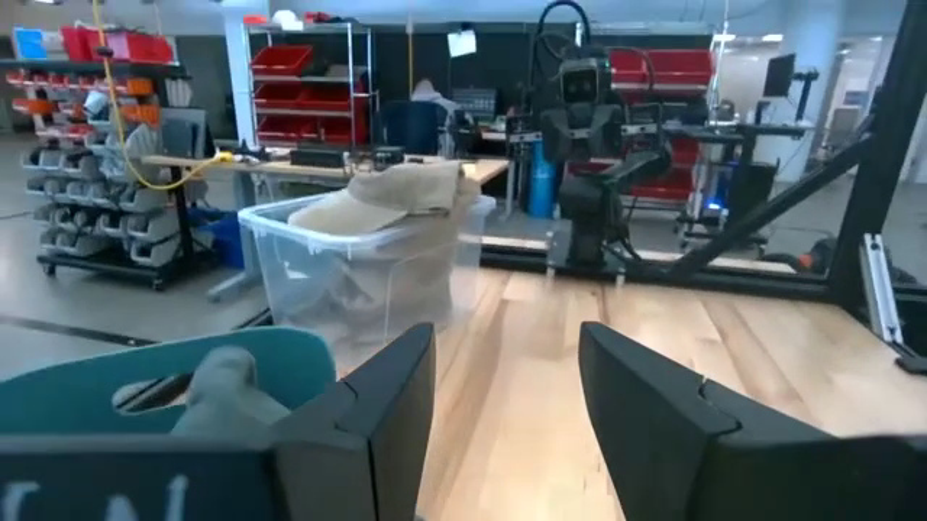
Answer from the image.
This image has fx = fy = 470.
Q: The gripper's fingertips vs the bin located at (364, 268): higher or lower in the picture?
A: Lower
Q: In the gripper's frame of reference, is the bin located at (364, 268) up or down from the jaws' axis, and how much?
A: Down: 9.2 cm
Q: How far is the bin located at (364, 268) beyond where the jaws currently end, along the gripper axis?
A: 30.1 cm
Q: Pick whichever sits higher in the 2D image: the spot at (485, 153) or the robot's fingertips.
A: The spot at (485, 153)
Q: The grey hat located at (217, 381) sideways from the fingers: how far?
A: Left: 12.1 cm
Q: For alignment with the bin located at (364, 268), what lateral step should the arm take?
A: Left: 10.4 cm
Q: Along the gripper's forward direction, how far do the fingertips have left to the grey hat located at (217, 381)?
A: 8.0 cm
